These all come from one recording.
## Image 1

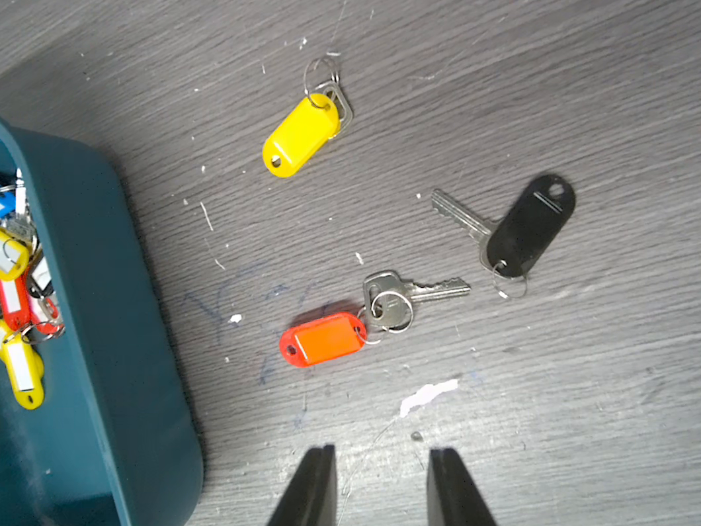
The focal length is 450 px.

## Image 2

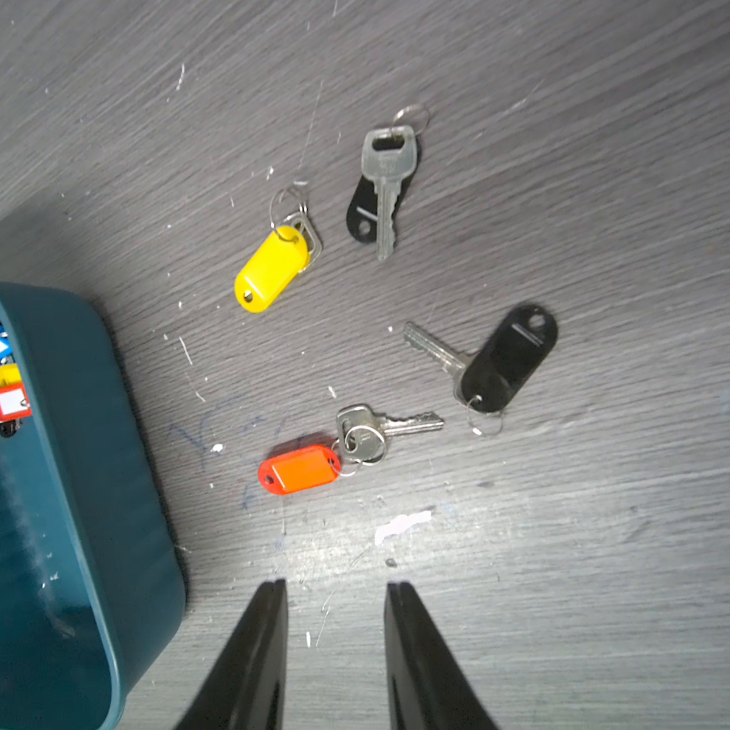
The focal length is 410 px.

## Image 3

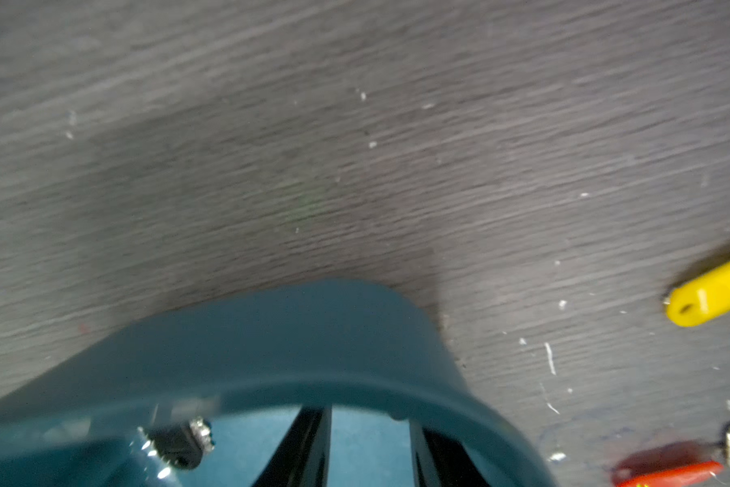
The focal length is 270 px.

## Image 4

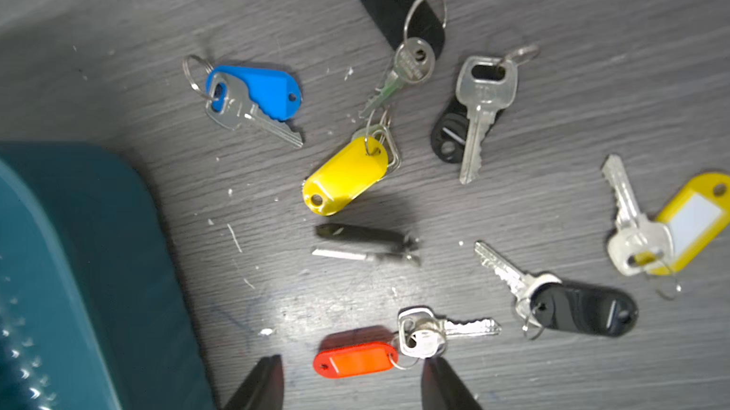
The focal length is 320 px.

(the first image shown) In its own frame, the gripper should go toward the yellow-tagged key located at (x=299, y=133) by 0.051 m to the left and 0.020 m up.
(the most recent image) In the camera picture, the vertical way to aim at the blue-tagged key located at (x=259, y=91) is up.
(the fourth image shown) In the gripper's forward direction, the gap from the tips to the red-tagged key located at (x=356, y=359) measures 0.057 m.
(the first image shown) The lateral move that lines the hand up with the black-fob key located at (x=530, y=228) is 0.060 m to the right.
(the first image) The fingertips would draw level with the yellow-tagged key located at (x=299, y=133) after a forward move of 0.157 m.
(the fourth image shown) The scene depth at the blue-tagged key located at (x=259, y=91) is 0.159 m.
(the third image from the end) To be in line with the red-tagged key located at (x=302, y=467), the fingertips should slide 0.027 m to the left.
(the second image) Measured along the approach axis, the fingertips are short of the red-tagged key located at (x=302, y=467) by 0.111 m.
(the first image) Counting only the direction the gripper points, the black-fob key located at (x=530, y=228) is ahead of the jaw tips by 0.117 m.
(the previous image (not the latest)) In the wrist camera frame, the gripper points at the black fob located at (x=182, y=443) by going down.
